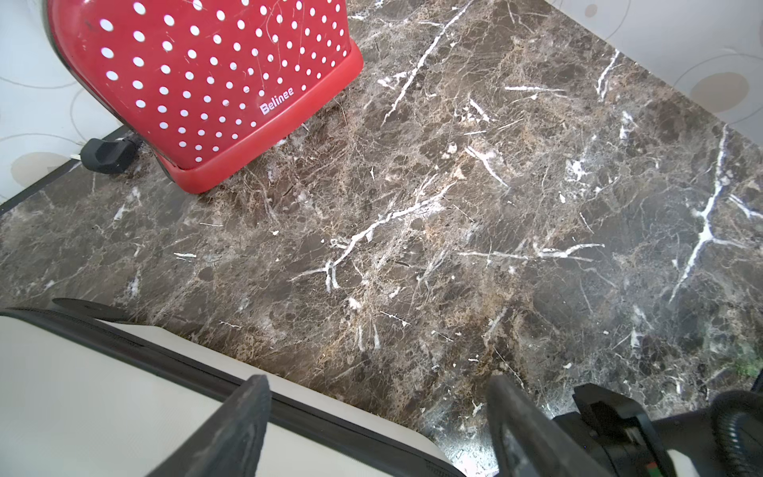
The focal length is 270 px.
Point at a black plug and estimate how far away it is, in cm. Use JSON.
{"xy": [107, 155], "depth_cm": 31.6}
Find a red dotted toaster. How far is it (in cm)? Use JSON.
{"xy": [207, 82], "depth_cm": 24.3}
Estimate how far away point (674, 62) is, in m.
0.421
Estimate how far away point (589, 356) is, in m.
0.282
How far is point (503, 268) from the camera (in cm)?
30.7
